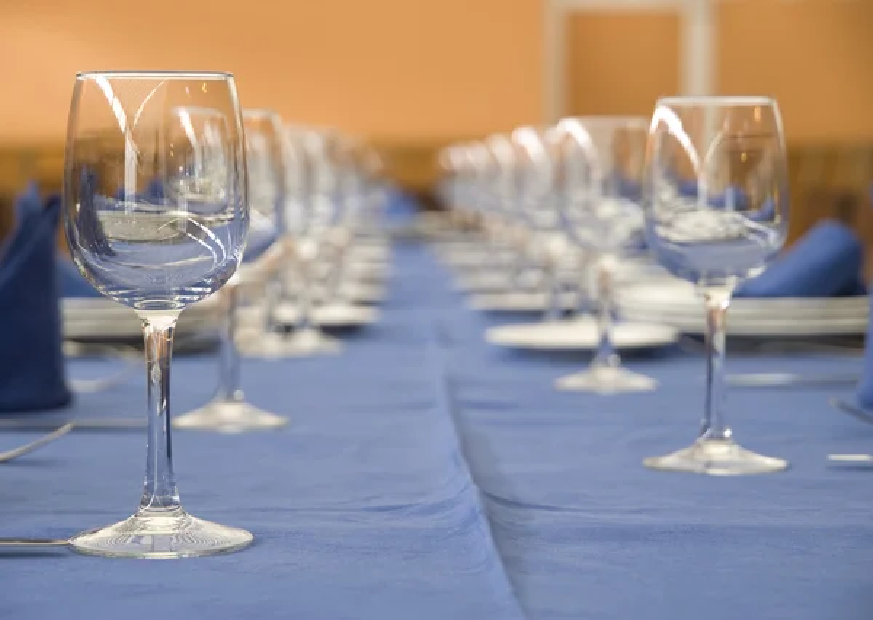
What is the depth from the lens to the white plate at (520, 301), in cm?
237.3
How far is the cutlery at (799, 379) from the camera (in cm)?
165.2
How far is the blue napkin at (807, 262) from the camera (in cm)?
185.3
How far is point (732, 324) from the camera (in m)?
1.790
